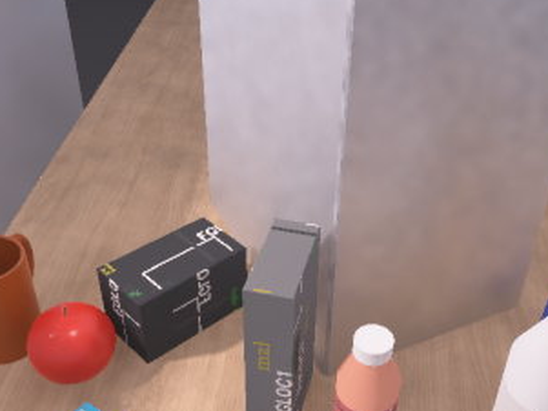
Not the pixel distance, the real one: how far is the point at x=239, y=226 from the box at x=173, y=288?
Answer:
Approximately 16.5 cm.
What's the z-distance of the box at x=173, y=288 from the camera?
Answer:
Approximately 66.8 cm.
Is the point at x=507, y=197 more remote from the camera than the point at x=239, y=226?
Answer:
No.
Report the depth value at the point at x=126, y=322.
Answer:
Approximately 68.9 cm.
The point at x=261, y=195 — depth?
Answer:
Approximately 72.0 cm.
